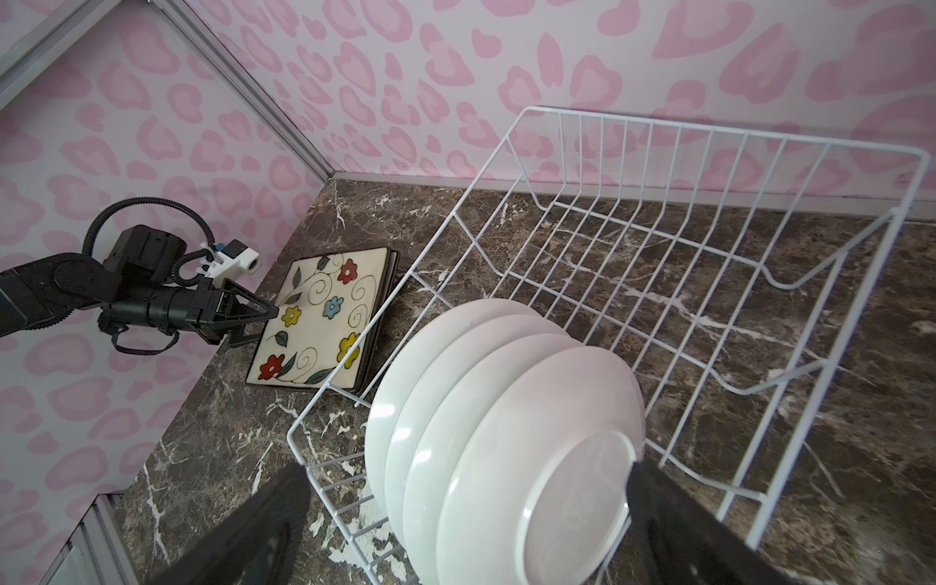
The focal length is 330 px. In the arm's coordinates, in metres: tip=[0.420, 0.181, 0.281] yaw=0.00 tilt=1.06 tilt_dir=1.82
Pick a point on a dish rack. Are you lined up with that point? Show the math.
Dish rack: pixel (629, 200)
Going straight down, the gripper lands at: (545, 493)
Gap right in the image ≈ 0.114 m
Gap up in the image ≈ 0.317 m
Image right, in the arm's axes = (cos(yaw), sin(yaw)) = (cos(0.00), sin(0.00)) = (1.000, 0.000)
Image up, in the arm's axes = (-sin(yaw), cos(yaw)) = (0.000, 1.000)
Move = gap right × image right + gap up × image up = 0.114 × (1.000, 0.000) + 0.317 × (0.000, 1.000) = (0.114, 0.317) m
Target = tip + move = (0.420, 0.181) + (0.114, 0.317) = (0.534, 0.498) m
Length of the move = √(0.114² + 0.317²) = 0.337 m
Lined up (within 0.02 m)? 0.337 ≥ 0.02, so no
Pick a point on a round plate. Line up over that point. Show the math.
Round plate: pixel (502, 330)
Going straight down, the gripper lands at: (545, 493)
Gap right in the image ≈ -0.017 m
Gap up in the image ≈ 0.092 m
Image right, in the arm's axes = (cos(yaw), sin(yaw)) = (cos(0.00), sin(0.00)) = (1.000, 0.000)
Image up, in the arm's axes = (-sin(yaw), cos(yaw)) = (0.000, 1.000)
Move = gap right × image right + gap up × image up = -0.017 × (1.000, 0.000) + 0.092 × (0.000, 1.000) = (-0.017, 0.092) m
Target = tip + move = (0.420, 0.181) + (-0.017, 0.092) = (0.403, 0.273) m
Length of the move = √((-0.017)² + 0.092²) = 0.094 m
Lined up already (within 0.02 m)? 0.094 ≥ 0.02, so no
